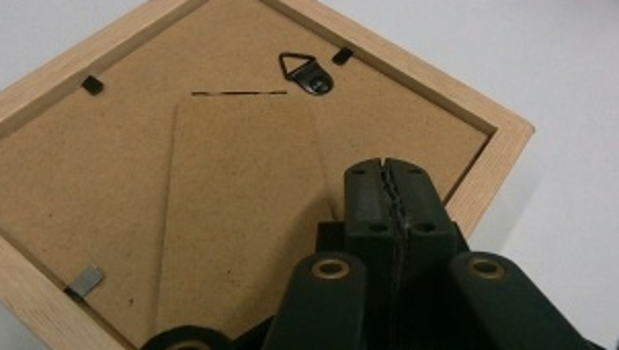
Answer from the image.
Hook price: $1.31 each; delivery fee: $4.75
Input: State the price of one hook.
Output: The price of one hook is $1.31.
Input: Measure the straight-line distance from the surface at x=501, y=134 to the backing board at pixel x=60, y=179. No need to be exact.
Output: 12 centimetres
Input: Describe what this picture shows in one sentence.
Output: A dark robotic gripper is held over the back of a light wooden picture frame lying on a pale surface.
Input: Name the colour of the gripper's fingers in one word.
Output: Black
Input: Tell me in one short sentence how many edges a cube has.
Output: A cube has twelve edges.
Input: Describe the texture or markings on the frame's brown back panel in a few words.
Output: Smooth with fine dark specks
